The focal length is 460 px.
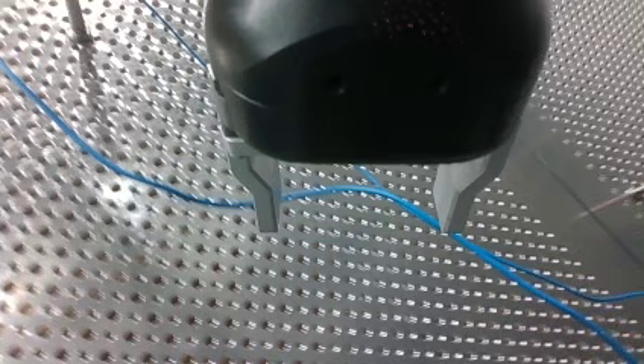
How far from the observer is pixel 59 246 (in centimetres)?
34.8

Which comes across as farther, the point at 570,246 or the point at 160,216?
the point at 570,246

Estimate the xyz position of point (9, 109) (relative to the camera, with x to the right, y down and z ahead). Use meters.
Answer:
(-0.257, -0.070, 0.375)

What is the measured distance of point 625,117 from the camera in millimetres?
606

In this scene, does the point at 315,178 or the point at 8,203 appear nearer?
the point at 8,203

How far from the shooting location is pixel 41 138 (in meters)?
0.37

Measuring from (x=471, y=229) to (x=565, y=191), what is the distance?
0.14 meters

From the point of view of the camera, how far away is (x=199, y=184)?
39.8 centimetres

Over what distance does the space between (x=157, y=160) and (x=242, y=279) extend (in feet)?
0.42

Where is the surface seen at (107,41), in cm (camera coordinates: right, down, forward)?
(-20.1, -14.2, 42.4)

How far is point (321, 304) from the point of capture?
389 millimetres

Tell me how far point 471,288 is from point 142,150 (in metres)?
0.32

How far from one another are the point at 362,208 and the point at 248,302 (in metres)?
0.14

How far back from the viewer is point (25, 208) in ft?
1.15

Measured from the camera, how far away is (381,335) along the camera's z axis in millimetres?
397

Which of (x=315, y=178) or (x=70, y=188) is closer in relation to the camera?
(x=70, y=188)

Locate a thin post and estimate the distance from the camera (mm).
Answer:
(75, 18), 396 mm

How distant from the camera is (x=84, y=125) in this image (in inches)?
15.27
